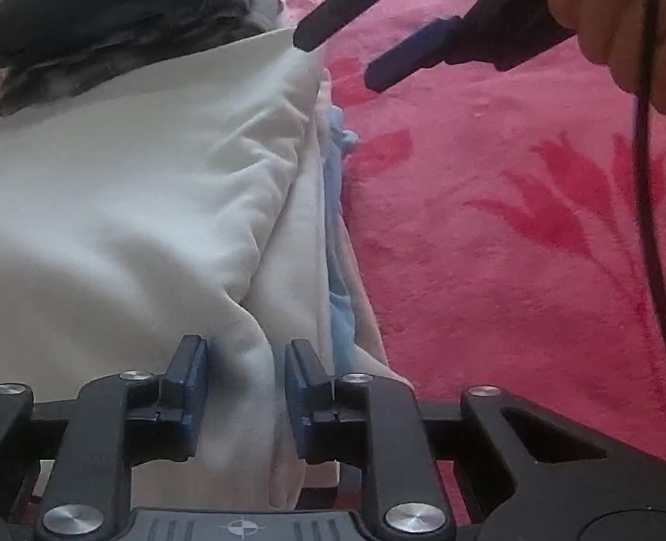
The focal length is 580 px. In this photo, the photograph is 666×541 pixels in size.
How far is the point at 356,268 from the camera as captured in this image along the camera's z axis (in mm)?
271

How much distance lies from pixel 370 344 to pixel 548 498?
6.49 inches

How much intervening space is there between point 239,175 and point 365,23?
0.354 metres

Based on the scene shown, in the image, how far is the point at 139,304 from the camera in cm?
16.3

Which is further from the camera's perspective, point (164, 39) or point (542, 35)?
point (164, 39)

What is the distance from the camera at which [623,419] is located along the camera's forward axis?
20.9 centimetres

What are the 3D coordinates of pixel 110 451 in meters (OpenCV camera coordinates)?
(-0.030, 0.026, 0.075)

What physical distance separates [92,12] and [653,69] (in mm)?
352

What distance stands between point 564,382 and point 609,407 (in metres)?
0.023

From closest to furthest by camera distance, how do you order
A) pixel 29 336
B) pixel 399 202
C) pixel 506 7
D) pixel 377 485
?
pixel 377 485, pixel 29 336, pixel 506 7, pixel 399 202

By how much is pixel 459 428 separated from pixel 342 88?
37.2 centimetres

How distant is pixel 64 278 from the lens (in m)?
0.172

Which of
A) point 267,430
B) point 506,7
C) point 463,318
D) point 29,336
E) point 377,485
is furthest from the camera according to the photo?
point 463,318

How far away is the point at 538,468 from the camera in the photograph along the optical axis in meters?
0.075

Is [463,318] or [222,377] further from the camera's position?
[463,318]

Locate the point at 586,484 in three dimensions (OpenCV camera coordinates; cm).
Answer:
(3.5, 2.9, 7.0)

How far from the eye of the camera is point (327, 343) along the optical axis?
0.560 feet

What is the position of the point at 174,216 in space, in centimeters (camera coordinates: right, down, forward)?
(-5.3, -1.8, 19.1)

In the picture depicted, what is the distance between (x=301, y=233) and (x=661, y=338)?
0.547ft

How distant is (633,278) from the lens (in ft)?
0.836

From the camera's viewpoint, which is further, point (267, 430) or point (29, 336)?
point (29, 336)

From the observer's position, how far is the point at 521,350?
9.54 inches

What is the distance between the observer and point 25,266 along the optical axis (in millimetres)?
178
